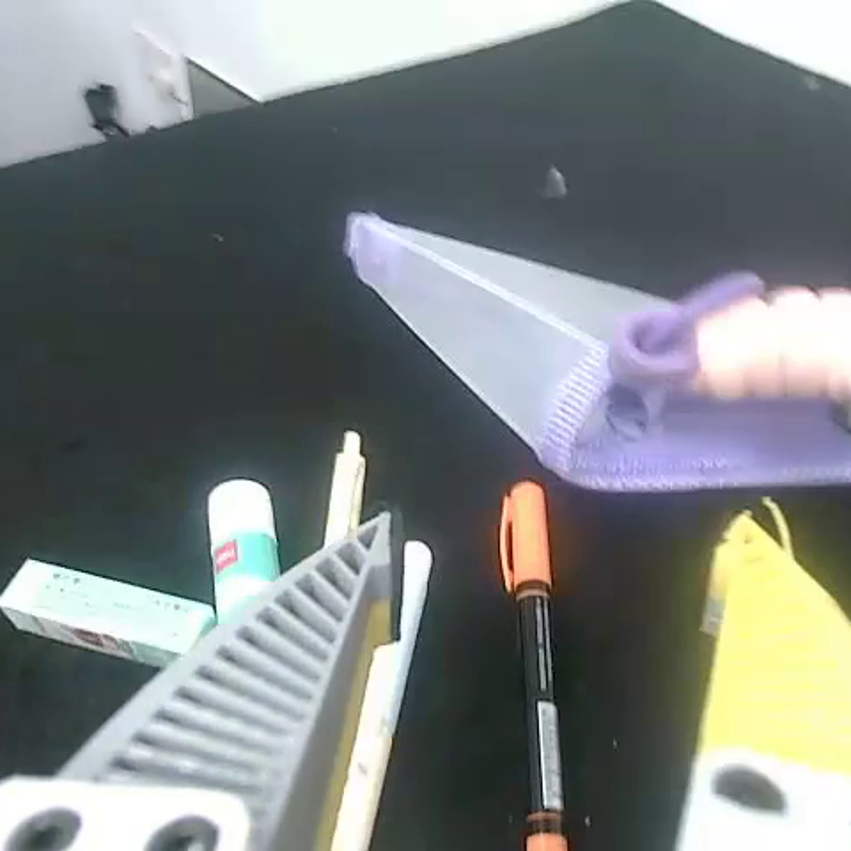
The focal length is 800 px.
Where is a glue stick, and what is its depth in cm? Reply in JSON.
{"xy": [242, 522], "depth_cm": 26.7}
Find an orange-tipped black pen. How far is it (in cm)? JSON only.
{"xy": [525, 559], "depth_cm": 27.6}
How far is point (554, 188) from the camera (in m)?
0.498
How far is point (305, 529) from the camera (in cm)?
29.2
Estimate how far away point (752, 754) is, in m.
0.078
